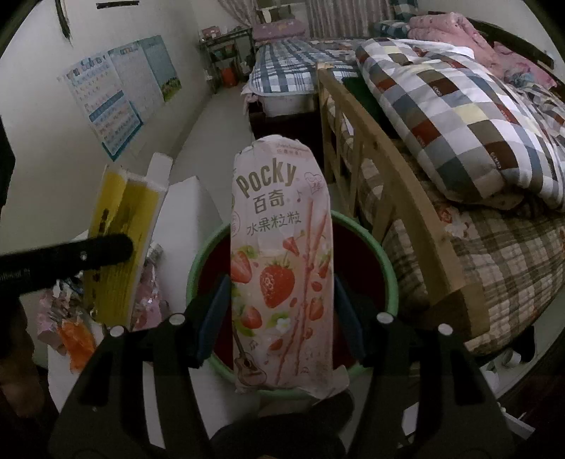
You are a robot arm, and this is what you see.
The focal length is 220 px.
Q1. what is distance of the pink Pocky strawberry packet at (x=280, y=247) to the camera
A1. The depth is 11.5 centimetres.

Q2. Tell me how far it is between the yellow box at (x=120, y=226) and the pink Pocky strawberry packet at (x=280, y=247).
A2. Somewhere around 10.5 centimetres.

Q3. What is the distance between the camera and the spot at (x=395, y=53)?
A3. Depth: 42.7 centimetres.

